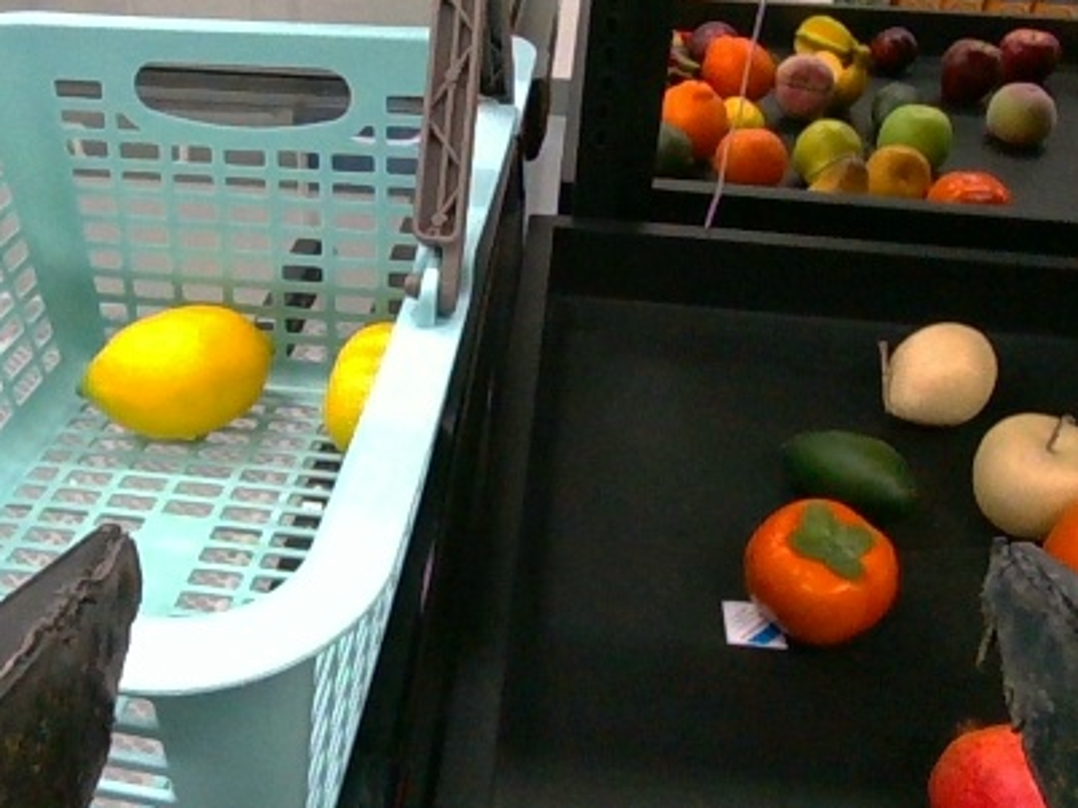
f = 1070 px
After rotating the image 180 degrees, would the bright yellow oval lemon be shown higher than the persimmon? no
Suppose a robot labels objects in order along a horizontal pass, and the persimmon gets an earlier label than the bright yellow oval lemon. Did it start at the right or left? right
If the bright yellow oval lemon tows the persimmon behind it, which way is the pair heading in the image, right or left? left
